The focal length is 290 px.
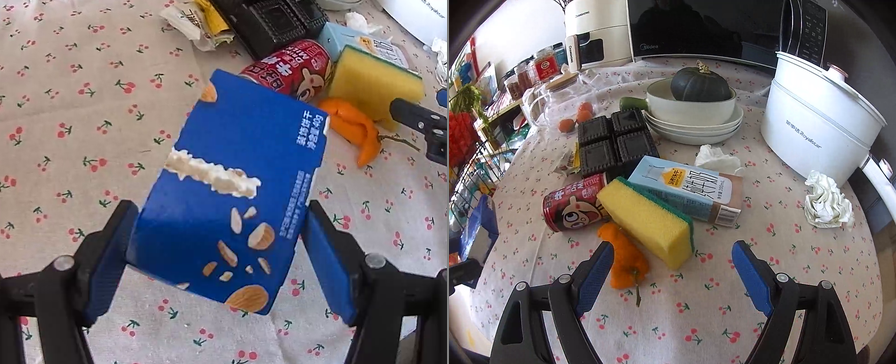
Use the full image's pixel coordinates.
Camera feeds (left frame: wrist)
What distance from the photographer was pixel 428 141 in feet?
0.476

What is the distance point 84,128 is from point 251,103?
0.499 feet

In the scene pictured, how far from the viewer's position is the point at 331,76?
22.8 cm

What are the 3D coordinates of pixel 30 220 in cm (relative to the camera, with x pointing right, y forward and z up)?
(-13.9, 17.2, -3.4)

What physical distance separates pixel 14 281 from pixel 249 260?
3.20 inches

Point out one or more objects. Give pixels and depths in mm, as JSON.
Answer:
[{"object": "cherry-print tablecloth", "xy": [69, 119], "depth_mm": 204}]

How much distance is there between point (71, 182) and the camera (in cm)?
18.9

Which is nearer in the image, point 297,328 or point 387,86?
point 297,328

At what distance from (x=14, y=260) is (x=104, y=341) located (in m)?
0.084

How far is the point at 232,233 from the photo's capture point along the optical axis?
10.3 centimetres

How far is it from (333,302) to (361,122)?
0.625 feet

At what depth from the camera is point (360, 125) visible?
229 mm

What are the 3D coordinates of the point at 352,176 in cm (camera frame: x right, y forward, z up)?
(11.5, 23.7, 0.1)

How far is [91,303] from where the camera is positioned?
0.226 ft

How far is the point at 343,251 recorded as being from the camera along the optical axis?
3.31 inches

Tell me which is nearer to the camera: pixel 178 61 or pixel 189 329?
pixel 189 329

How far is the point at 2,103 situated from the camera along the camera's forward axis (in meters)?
0.193

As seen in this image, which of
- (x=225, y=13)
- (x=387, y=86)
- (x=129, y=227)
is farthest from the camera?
(x=225, y=13)
